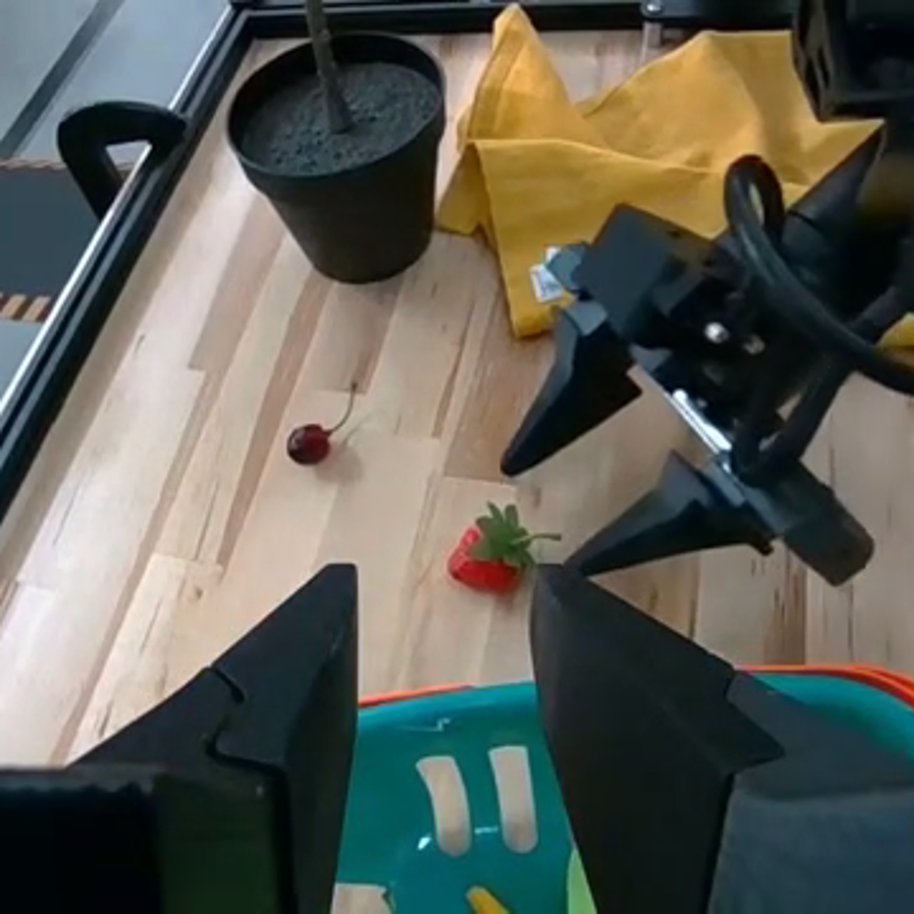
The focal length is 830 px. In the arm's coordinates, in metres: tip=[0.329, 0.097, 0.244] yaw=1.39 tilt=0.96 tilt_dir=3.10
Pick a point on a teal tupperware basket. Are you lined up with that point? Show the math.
Teal tupperware basket: at (465, 722)
Going straight down, the gripper lands at: (541, 877)
Error right in the picture ≈ -0.017 m
Error up in the picture ≈ 0.033 m
Picture right, in the arm's axes = (cos(yaw), sin(yaw)) = (cos(1.39), sin(1.39)) = (0.180, 0.984)
Picture up, in the arm's axes = (-sin(yaw), cos(yaw)) = (-0.984, 0.180)
Move = error right · picture right + error up · picture up = -0.017 · (0.180, 0.984) + 0.033 · (-0.984, 0.180) = (-0.036, -0.011) m
Goal = tip + move = (0.329, 0.097) + (-0.036, -0.011) = (0.293, 0.086) m
Distance to move = √((-0.036)² + (-0.011)²) = 0.038 m
Lined up (within 0.02 m)? 0.038 ≥ 0.02, so no
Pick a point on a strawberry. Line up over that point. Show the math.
Strawberry: at (488, 562)
Going straight down, the gripper lands at: (541, 877)
Error right in the picture ≈ -0.010 m
Error up in the picture ≈ 0.125 m
Picture right, in the arm's axes = (cos(yaw), sin(yaw)) = (cos(1.39), sin(1.39)) = (0.180, 0.984)
Picture up, in the arm's axes = (-sin(yaw), cos(yaw)) = (-0.984, 0.180)
Move = error right · picture right + error up · picture up = -0.010 · (0.180, 0.984) + 0.125 · (-0.984, 0.180) = (-0.125, 0.013) m
Goal = tip + move = (0.329, 0.097) + (-0.125, 0.013) = (0.204, 0.110) m
Distance to move = √((-0.125)² + 0.013²) = 0.126 m
Lined up already (within 0.02 m)? 0.126 ≥ 0.02, so no
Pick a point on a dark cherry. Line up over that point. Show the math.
Dark cherry: at (308, 440)
Going straight down, the gripper lands at: (541, 877)
Error right in the picture ≈ -0.097 m
Error up in the picture ≈ 0.204 m
Picture right, in the arm's axes = (cos(yaw), sin(yaw)) = (cos(1.39), sin(1.39)) = (0.180, 0.984)
Picture up, in the arm's axes = (-sin(yaw), cos(yaw)) = (-0.984, 0.180)
Move = error right · picture right + error up · picture up = -0.097 · (0.180, 0.984) + 0.204 · (-0.984, 0.180) = (-0.218, -0.059) m
Goal = tip + move = (0.329, 0.097) + (-0.218, -0.059) = (0.111, 0.038) m
Distance to move = √((-0.218)² + (-0.059)²) = 0.226 m
Lined up already (within 0.02 m)? 0.226 ≥ 0.02, so no
